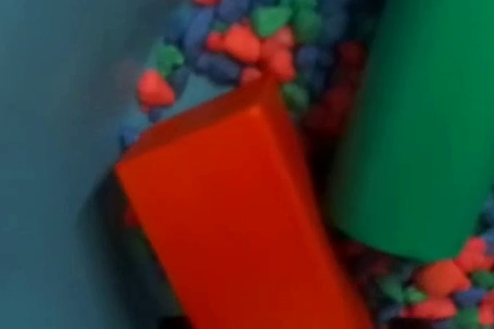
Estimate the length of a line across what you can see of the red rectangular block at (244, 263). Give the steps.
Physical size: about 3.0 cm
Endpoints: (173, 291), (328, 231)
Size in pixels = sqrt((328 - 173)^2 + (291 - 231)^2) = 166 px
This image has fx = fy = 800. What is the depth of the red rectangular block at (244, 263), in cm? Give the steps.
Distance from the camera = focal length * physical size / size in pixels = 800 * 3.0 / 166 = 14.5 cm
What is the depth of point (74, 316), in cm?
16.4
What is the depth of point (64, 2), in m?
0.120
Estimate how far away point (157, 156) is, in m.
0.135
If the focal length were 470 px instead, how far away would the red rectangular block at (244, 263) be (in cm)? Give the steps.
Distance from the camera = focal length * physical size / size in pixels = 470 * 3.0 / 166 = 8.5 cm
